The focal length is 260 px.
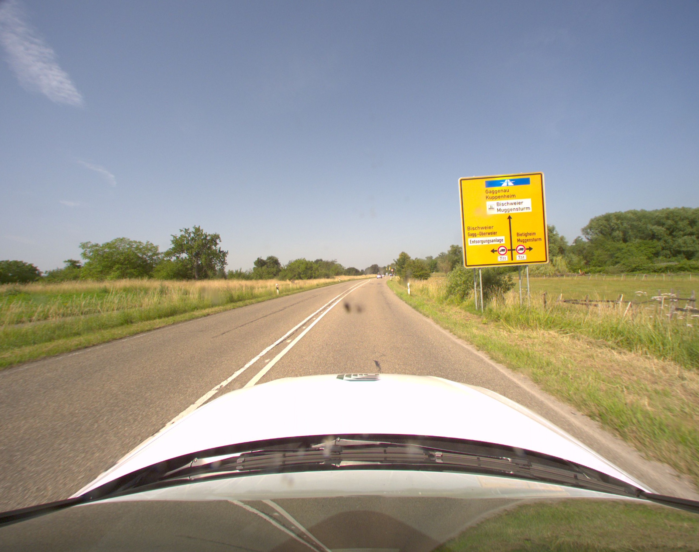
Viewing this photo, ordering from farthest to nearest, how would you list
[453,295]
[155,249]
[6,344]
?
[155,249]
[453,295]
[6,344]

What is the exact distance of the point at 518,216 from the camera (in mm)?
9806

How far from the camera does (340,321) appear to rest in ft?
29.7

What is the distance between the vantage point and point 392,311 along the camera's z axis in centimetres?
1141

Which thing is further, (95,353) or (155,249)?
(155,249)

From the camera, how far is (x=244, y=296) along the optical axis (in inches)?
722

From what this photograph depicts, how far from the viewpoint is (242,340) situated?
253 inches

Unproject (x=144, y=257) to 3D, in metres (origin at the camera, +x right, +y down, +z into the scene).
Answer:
(-34.57, -2.76, 43.15)

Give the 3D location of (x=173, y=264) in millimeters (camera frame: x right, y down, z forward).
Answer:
(-27171, -1533, 39334)

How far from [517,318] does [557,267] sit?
8795 cm

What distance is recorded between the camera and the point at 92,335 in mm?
7221

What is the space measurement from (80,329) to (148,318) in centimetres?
216

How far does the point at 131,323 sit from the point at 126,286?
2113 centimetres

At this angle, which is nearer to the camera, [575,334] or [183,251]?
[575,334]

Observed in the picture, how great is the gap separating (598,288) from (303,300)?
39158 millimetres

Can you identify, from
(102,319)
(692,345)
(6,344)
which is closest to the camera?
(692,345)

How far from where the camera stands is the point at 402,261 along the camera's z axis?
7310 centimetres

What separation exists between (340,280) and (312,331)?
4900 cm

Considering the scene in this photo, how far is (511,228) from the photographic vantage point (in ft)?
32.2

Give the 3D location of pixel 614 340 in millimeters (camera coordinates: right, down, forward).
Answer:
(6108, 1524, 6141)

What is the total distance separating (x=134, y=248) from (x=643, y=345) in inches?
2203

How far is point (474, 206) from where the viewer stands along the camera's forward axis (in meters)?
9.93
